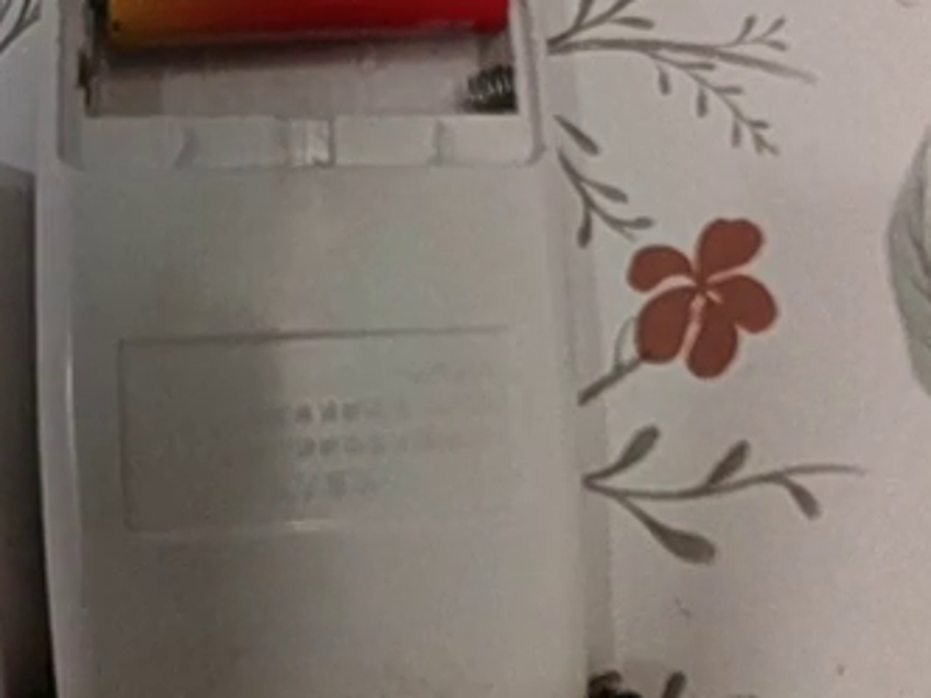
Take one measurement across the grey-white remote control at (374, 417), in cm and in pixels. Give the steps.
Physical size ≈ 5.1 cm
Opposite edges: (39, 428), (574, 412)
Size in pixels = √((574 − 39)² + (428 − 412)²) = 535 px
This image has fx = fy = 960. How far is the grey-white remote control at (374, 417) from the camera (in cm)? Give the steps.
Distance from the camera = focal length × physical size ÷ size in pixels = 960 × 5.1 ÷ 535 = 9.2 cm
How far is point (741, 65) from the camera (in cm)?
10.6
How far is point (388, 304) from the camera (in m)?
0.09
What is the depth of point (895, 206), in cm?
9.9
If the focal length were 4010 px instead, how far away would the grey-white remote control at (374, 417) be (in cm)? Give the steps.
Distance from the camera = focal length × physical size ÷ size in pixels = 4010 × 5.1 ÷ 535 = 38.2 cm
